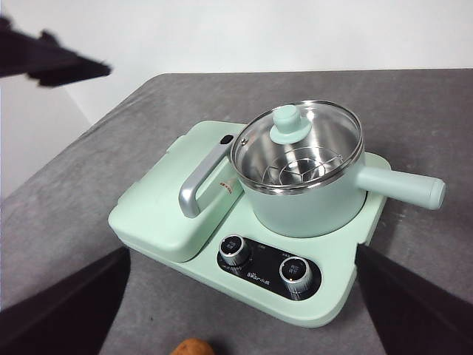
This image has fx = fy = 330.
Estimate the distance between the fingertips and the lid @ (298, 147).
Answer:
approx. 29.1 centimetres
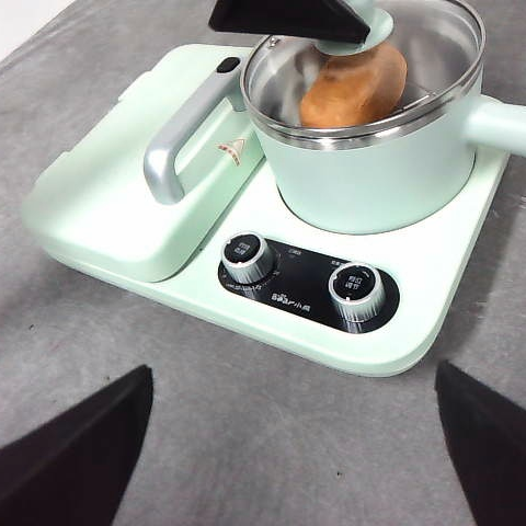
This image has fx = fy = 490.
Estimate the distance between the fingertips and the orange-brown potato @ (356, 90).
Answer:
approx. 24.1 centimetres
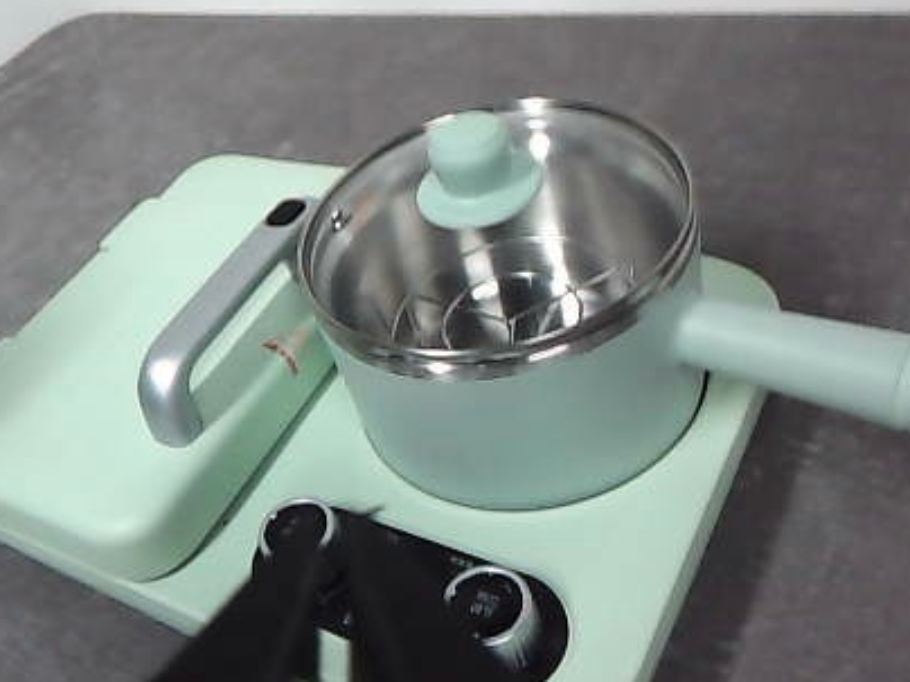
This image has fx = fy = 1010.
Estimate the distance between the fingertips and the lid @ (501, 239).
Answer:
approx. 29.3 centimetres
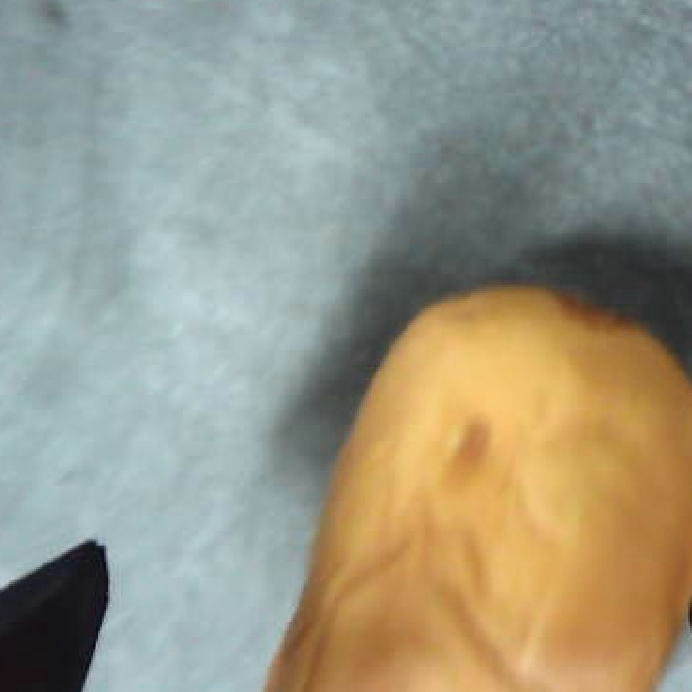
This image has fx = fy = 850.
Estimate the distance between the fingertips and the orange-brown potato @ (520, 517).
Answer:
approx. 3.3 centimetres
